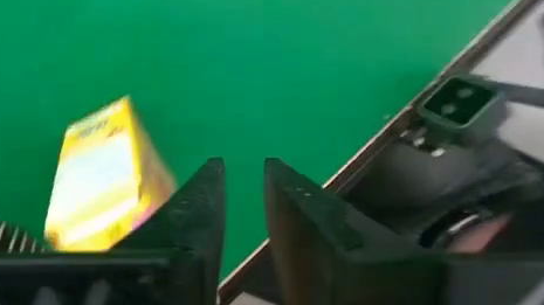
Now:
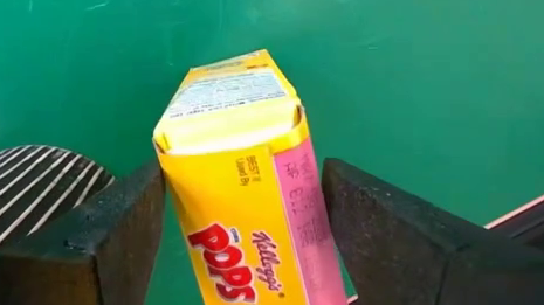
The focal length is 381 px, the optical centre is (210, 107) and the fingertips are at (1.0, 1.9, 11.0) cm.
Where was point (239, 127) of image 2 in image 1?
[105, 207]
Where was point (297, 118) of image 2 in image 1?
[140, 195]
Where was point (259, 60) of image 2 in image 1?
[120, 116]
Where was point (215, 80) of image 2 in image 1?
[86, 155]
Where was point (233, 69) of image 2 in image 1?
[99, 136]
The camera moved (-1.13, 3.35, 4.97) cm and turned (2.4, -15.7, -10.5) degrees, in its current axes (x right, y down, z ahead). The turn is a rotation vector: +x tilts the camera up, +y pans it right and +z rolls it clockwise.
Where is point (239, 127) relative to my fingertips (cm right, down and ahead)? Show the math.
Match in image 1: (105, 207)
Lens distortion: small
Corrected for the turn = (105, 207) rotated by (-2.4, 15.7, 10.5) degrees = (194, 209)
Shift in y = 209 - 127 = 82 px
Pixels from centre = 209 - 107 = 102 px
Depth = (focal length × move down - pixels from centre × move ahead) / shift = (381 × 3.35 - 102 × 4.97) / 82 = (1276.35 - 506.94) / 82 = 769.41 / 82 = 9.4 cm
Right of the camera = (x - centre x) × depth / focal length = (239 - 210) × 9.4 / 381 = 0.7 cm
Down from the camera = (y - centre y) × depth / focal length = (127 - 107) × 9.4 / 381 = 0.5 cm
Offset = (right, down, depth) - fingertips = (0.7, 0.5, 9.4) - (1.0, 1.9, 11.0) = (-0.3, -1.4, -1.6) cm
Is that point where the fingertips would close? no
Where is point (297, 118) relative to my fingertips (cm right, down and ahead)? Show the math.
Match in image 1: (140, 195)
Lens distortion: small
Corrected for the turn = (140, 195) rotated by (-2.4, 15.7, 10.5) degrees = (228, 206)
Shift in y = 206 - 118 = 88 px
Pixels from centre = 206 - 107 = 99 px
Depth = (focal length × move down - pixels from centre × move ahead) / shift = (381 × 3.35 - 99 × 4.97) / 88 = (1276.35 - 492.03) / 88 = 784.32 / 88 = 8.9 cm
Right of the camera = (x - centre x) × depth / focal length = (297 - 210) × 8.9 / 381 = 2.0 cm
Down from the camera = (y - centre y) × depth / focal length = (118 - 107) × 8.9 / 381 = 0.3 cm
Offset = (right, down, depth) - fingertips = (2.0, 0.3, 8.9) - (1.0, 1.9, 11.0) = (1.0, -1.6, -2.1) cm
Is that point where the fingertips would close? no
